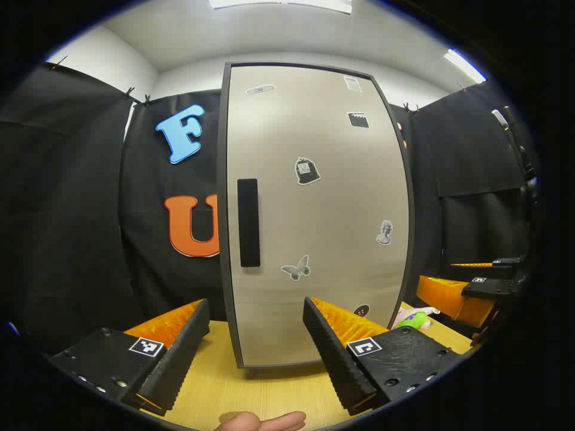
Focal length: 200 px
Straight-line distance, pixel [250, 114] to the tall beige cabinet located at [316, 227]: 25 centimetres.
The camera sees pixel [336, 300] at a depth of 32 centimetres.
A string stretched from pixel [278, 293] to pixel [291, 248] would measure 9 centimetres.
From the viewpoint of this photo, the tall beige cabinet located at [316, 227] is 31 centimetres away.
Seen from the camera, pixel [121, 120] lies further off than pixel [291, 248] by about 24 centimetres.
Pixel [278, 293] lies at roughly 30 centimetres from the camera.
